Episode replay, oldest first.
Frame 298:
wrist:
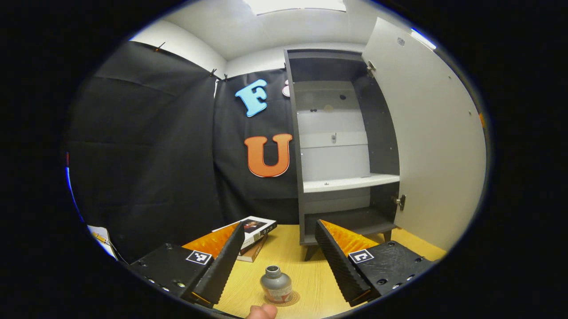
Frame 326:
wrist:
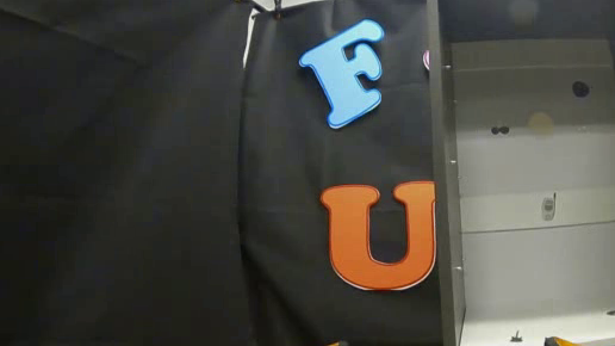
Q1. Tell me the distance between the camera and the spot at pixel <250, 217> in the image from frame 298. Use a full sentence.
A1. The depth of the spot at pixel <250, 217> in the image from frame 298 is 66.2 centimeters.

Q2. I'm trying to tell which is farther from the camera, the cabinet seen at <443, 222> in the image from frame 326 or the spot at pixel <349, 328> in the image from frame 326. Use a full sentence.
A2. Comparing the cabinet seen at <443, 222> in the image from frame 326 with the spot at pixel <349, 328> in the image from frame 326, the object at greater depth is the spot at pixel <349, 328> in the image from frame 326.

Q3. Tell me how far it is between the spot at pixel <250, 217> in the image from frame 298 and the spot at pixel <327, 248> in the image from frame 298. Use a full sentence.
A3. The estimated distance from the spot at pixel <327, 248> in the image from frame 298 to the spot at pixel <250, 217> in the image from frame 298 is 64.3 centimeters.

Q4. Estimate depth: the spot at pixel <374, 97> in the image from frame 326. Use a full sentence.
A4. The distance from the camera to the spot at pixel <374, 97> in the image from frame 326 comes out to 101.1 centimeters.

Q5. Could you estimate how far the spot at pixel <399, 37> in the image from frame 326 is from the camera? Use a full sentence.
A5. Seen from the camera, the spot at pixel <399, 37> in the image from frame 326 lies at a depth of 105.3 centimeters.

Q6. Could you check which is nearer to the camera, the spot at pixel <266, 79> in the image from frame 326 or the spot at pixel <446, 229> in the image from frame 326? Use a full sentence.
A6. Between the spot at pixel <266, 79> in the image from frame 326 and the spot at pixel <446, 229> in the image from frame 326, the lens is nearest to the spot at pixel <446, 229> in the image from frame 326.

